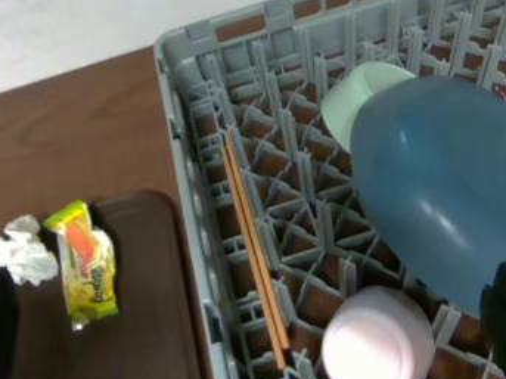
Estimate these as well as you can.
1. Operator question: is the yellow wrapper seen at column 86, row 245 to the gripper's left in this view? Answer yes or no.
yes
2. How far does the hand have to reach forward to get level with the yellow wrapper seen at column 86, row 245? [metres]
The fingertips would draw level with the yellow wrapper seen at column 86, row 245 after a forward move of 0.322 metres.
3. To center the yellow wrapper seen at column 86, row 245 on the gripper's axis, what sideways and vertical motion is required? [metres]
The alignment correction needed for the yellow wrapper seen at column 86, row 245 in the gripper's own frame is 0.162 metres left and 0.236 metres down.
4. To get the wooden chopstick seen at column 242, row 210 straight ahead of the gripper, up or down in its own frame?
In the end effector's frame, the vertical direction toward the wooden chopstick seen at column 242, row 210 is down.
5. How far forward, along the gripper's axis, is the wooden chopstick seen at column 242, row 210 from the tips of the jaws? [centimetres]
In the pointing direction, the distance still to close between the jaws and the wooden chopstick seen at column 242, row 210 is 32.2 centimetres.
